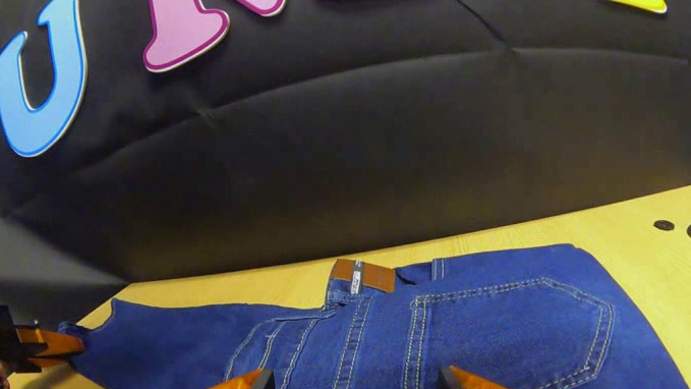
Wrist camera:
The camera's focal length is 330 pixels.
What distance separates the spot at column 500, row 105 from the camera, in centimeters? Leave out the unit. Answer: 29.0
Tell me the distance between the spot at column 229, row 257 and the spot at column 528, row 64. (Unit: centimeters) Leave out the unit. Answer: 46.4
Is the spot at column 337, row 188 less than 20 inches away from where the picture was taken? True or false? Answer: True
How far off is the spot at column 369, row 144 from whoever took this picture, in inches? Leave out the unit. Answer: 12.9
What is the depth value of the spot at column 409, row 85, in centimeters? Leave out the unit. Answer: 29.4
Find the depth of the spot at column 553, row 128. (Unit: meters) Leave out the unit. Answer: 0.290
